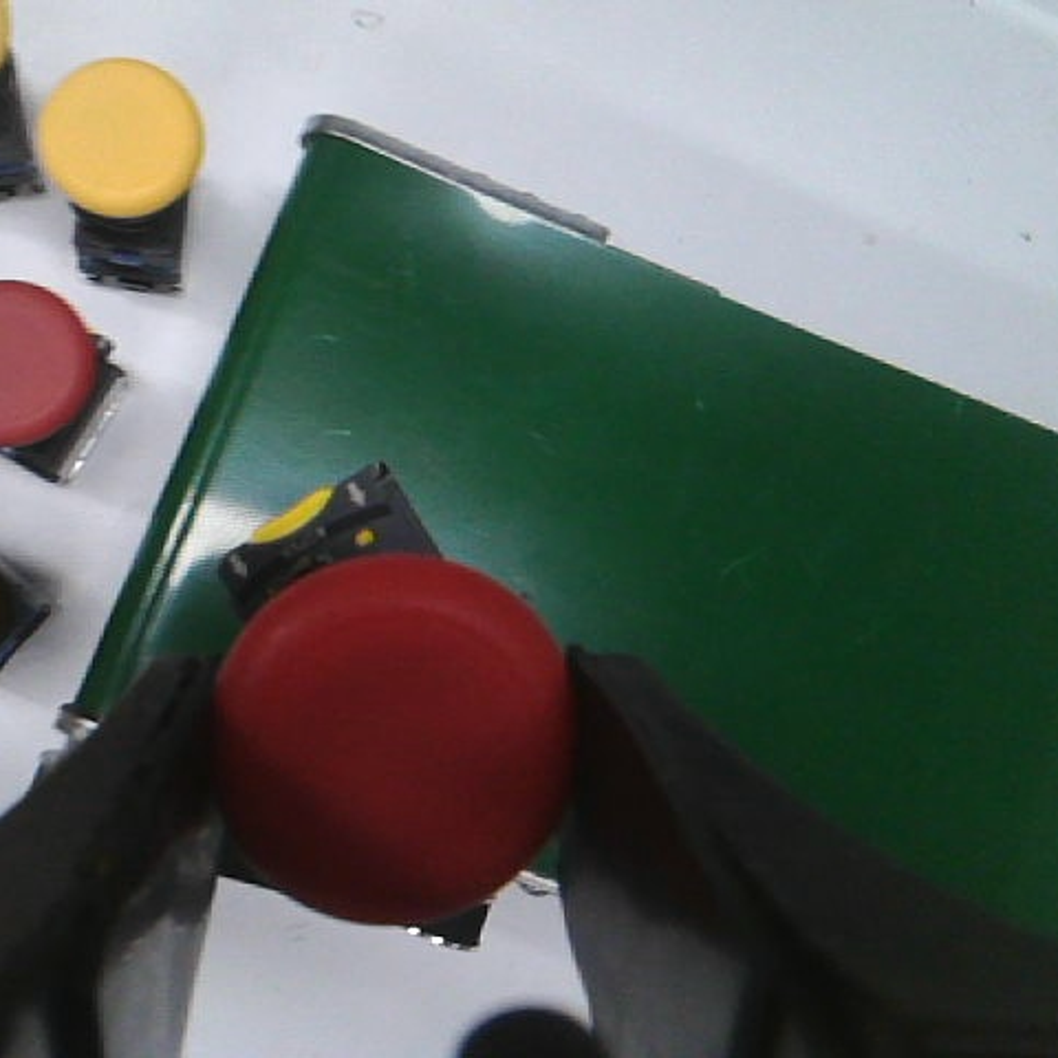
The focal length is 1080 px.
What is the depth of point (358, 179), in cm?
26.8
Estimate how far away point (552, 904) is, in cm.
32.7
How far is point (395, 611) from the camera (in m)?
0.11
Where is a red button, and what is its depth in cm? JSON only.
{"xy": [5, 351], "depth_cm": 24.7}
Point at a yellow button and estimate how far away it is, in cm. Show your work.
Location: (117, 126)
Opposite edges: (40, 137), (201, 137)
Size in the image = 201 - 40 = 161 px
True size ≈ 3.7 cm
Distance from the camera = focal length × true size / size in the image = 1080 × 3.7 / 161 = 24.8 cm
